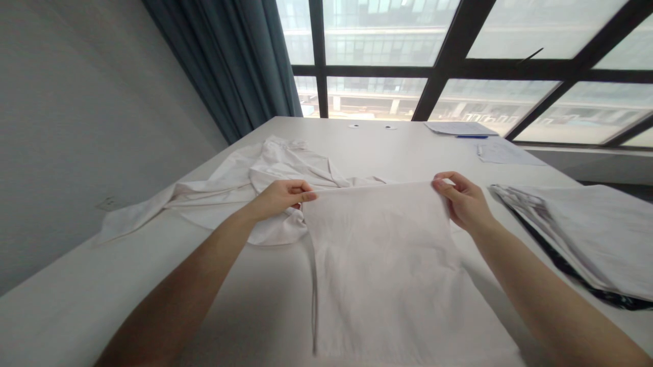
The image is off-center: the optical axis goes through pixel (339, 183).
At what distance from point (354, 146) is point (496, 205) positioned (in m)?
0.510

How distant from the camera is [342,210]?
271mm

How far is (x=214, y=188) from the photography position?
431 millimetres

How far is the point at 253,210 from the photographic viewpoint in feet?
0.774

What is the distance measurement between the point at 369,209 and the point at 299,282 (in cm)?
20.3

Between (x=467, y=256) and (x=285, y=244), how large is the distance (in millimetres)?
342

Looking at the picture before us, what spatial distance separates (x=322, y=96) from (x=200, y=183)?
1.210 metres

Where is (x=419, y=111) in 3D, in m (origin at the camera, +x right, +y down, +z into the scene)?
(0.616, -0.738, 1.229)

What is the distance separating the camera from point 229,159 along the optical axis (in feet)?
1.765

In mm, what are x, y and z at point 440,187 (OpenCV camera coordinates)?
(162, 9, 255)

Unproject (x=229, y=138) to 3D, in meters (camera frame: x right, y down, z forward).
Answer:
(-0.898, -0.486, 1.302)

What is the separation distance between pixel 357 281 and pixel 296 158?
0.491 meters

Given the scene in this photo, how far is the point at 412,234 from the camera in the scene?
0.855 feet

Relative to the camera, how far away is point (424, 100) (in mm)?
1160

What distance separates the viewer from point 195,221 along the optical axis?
34.9cm

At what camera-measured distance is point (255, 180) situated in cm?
44.0

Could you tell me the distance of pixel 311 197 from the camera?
276 mm
